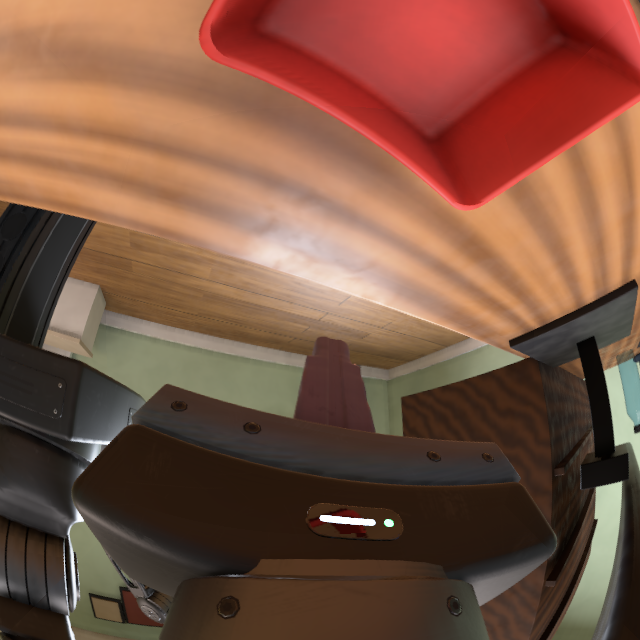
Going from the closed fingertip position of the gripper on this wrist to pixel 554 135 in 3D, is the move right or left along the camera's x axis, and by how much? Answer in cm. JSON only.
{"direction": "right", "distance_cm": 6.3}

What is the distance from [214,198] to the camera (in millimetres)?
127

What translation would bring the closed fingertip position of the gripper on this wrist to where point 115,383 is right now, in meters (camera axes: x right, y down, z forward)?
(-0.244, 0.051, 0.065)

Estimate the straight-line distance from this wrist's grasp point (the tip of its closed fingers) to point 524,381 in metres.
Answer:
0.424

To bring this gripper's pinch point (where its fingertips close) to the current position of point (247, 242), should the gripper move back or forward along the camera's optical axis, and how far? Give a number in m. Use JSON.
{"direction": "back", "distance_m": 0.024}

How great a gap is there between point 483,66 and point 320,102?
7.8 centimetres

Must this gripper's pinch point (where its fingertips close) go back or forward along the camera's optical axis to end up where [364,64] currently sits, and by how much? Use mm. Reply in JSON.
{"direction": "back", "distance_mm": 119}

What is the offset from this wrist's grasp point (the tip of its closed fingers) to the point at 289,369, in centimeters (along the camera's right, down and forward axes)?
(-29.7, 45.0, 238.3)

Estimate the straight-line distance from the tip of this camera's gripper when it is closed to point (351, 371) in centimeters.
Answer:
4.9

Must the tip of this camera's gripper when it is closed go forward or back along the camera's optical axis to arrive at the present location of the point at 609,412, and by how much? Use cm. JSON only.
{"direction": "forward", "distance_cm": 3.6}

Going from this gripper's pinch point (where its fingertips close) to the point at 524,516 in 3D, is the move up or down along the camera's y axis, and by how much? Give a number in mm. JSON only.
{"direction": "down", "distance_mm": 25}

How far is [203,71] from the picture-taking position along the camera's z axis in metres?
0.066

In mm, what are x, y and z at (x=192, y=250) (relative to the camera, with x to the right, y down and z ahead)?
(-640, -349, 1238)

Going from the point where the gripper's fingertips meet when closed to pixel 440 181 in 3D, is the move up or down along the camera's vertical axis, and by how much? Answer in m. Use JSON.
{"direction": "up", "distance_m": 0.064}

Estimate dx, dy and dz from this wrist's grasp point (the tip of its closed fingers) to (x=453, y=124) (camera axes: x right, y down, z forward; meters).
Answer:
(0.048, -0.103, -0.103)

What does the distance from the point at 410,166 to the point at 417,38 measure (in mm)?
58

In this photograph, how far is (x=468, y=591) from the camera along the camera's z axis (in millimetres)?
24

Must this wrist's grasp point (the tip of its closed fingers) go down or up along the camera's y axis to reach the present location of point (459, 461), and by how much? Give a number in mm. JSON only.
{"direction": "down", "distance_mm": 17}

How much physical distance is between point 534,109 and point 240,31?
92 millimetres

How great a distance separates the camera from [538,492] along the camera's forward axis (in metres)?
0.290
